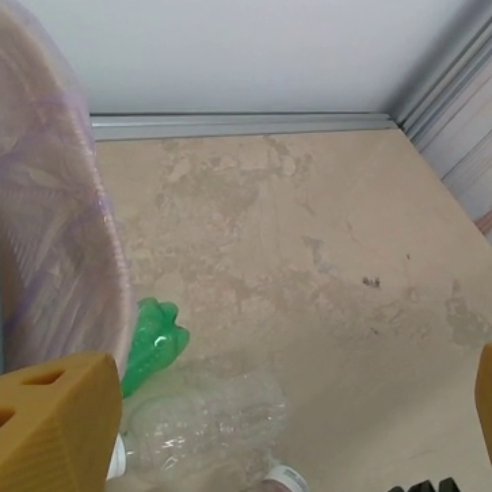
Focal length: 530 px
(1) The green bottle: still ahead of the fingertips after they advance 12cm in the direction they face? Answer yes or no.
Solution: yes
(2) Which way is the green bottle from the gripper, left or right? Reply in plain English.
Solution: My answer: left.
